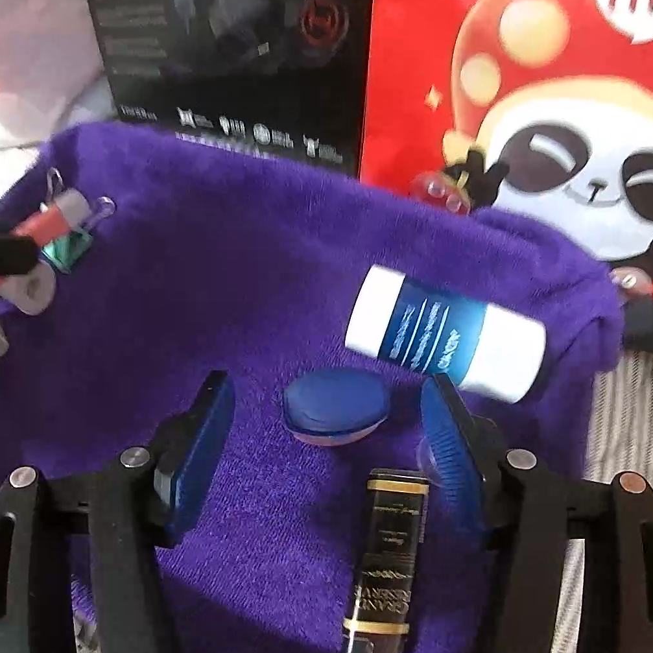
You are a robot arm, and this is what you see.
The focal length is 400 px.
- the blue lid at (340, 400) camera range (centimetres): 12.4
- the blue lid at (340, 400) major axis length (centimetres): 3.5
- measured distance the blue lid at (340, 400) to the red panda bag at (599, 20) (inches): 6.5
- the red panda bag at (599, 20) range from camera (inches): 3.8
